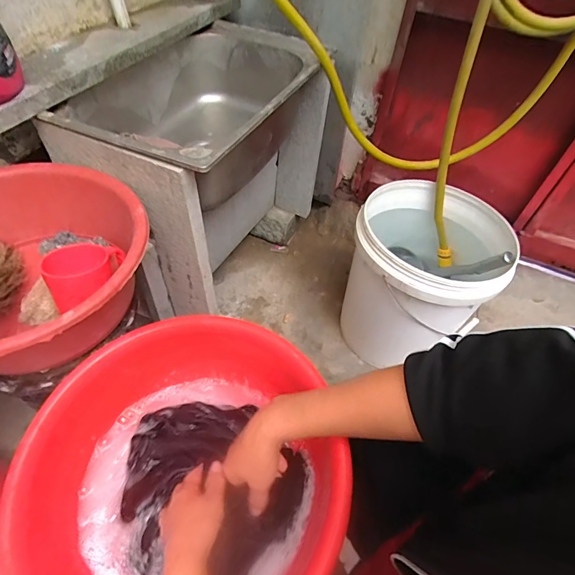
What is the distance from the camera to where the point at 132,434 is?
0.53 meters

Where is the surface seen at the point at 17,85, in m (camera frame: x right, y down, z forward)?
(-0.394, -0.295, 0.550)

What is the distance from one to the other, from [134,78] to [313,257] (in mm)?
679

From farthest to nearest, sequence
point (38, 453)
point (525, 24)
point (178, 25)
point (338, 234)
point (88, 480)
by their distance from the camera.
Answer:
point (338, 234)
point (178, 25)
point (525, 24)
point (88, 480)
point (38, 453)

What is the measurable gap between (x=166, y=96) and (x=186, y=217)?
0.46 m

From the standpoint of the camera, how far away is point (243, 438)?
408mm

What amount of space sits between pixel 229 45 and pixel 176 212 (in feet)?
1.76

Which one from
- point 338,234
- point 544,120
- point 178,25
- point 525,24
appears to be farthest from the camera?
point 338,234

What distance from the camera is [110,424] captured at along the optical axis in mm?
541

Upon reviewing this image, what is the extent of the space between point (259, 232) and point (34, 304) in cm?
74.5

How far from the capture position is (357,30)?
93.7 cm

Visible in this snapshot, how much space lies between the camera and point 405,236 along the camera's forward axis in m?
0.95

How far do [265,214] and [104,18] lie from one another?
59.7 cm

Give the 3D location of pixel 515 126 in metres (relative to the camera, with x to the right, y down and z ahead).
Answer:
(0.543, -0.384, 0.899)

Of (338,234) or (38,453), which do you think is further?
(338,234)

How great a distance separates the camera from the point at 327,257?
3.978 ft

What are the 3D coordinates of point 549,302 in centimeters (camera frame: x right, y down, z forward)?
(77.6, 4.5, 111.6)

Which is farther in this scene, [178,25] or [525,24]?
[178,25]

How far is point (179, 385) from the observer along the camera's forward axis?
587mm

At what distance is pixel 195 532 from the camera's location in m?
0.35

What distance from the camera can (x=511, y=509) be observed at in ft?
0.82

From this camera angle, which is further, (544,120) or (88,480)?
(544,120)

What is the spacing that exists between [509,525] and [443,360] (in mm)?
135
